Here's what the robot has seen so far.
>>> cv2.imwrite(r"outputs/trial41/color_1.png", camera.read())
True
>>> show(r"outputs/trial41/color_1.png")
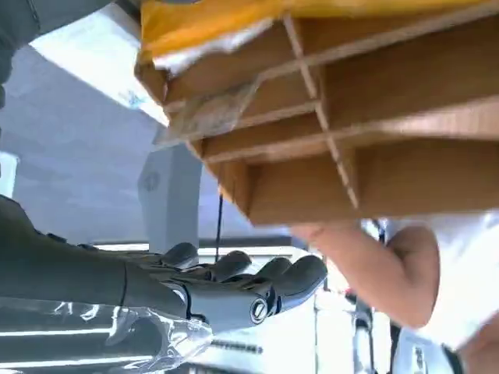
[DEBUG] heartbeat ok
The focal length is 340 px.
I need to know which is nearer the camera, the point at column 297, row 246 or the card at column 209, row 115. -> Of the two, the point at column 297, row 246 and the card at column 209, row 115, the one nearest the camera is the card at column 209, row 115.
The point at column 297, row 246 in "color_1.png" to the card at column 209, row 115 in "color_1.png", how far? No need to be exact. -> The direct distance between the point at column 297, row 246 in "color_1.png" and the card at column 209, row 115 in "color_1.png" works out to 590 cm.
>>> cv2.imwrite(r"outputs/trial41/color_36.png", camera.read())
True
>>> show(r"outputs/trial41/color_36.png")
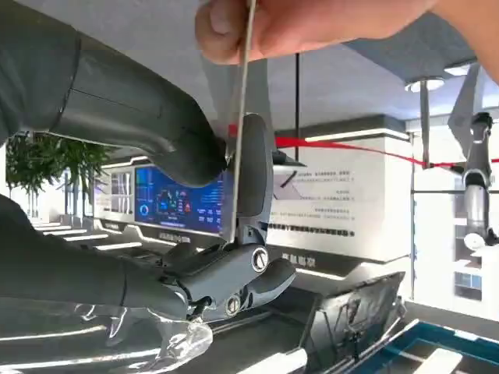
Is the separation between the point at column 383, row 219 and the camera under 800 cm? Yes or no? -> Yes
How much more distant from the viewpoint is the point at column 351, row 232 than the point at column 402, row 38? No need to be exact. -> The range offset of the point at column 351, row 232 beyond the point at column 402, row 38 is 287 cm.
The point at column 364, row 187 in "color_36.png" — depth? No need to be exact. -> From the lens, the point at column 364, row 187 in "color_36.png" is about 540 cm away.
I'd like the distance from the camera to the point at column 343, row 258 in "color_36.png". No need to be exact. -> Looking through the camera, the point at column 343, row 258 in "color_36.png" is about 559 cm away.
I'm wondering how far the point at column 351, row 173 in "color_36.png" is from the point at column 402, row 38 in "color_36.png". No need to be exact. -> The direct distance between the point at column 402, row 38 in "color_36.png" and the point at column 351, row 173 in "color_36.png" works out to 305 cm.
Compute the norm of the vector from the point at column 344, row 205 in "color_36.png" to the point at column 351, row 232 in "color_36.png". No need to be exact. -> Between the point at column 344, row 205 in "color_36.png" and the point at column 351, row 232 in "color_36.png", the distance is 42 cm.
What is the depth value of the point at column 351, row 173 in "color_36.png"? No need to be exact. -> From where the picture was taken, the point at column 351, row 173 in "color_36.png" is about 551 cm away.
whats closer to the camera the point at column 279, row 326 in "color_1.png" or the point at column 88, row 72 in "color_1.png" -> Of the two, the point at column 279, row 326 in "color_1.png" and the point at column 88, row 72 in "color_1.png", the one nearest the camera is the point at column 88, row 72 in "color_1.png".
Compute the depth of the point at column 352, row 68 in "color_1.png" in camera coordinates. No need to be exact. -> The camera sees the point at column 352, row 68 in "color_1.png" at a depth of 22 cm.
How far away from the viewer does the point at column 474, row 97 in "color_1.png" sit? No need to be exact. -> From the lens, the point at column 474, row 97 in "color_1.png" is about 18 cm away.
